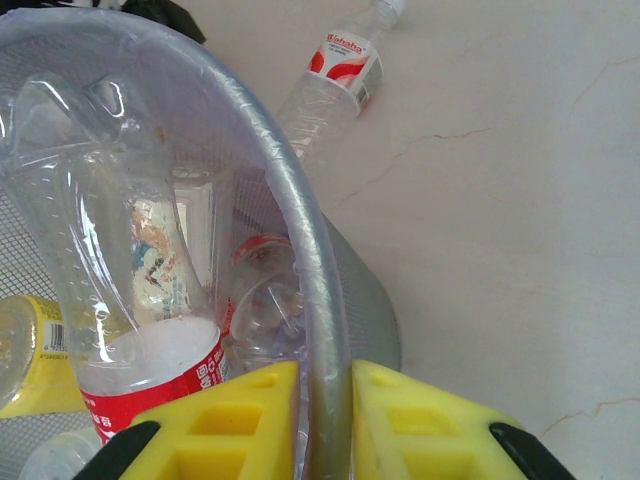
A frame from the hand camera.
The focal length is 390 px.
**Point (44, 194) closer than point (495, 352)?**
yes

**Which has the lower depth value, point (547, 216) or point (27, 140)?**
point (27, 140)

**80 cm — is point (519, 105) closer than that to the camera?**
yes

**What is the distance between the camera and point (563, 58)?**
35.4 cm

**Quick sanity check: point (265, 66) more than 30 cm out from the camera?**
yes

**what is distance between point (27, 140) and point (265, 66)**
34.9 cm

